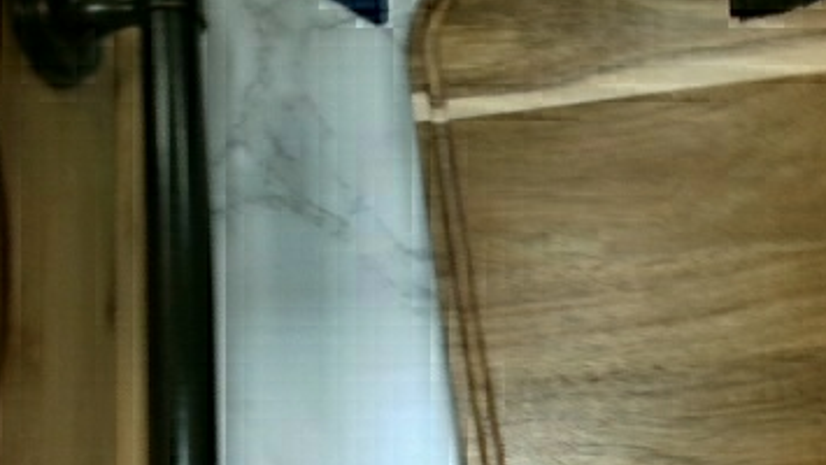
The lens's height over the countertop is 12.3in.
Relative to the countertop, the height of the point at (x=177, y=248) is 3.5in.
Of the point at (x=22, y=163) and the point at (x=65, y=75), the point at (x=22, y=163) is higher.
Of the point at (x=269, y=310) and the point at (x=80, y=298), the point at (x=80, y=298) is higher.
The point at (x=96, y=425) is 1.8in above the countertop.
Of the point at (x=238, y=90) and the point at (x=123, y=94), the point at (x=238, y=90) is lower.
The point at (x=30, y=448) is 3.5in above the countertop.
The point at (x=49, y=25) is 3.8in above the countertop.
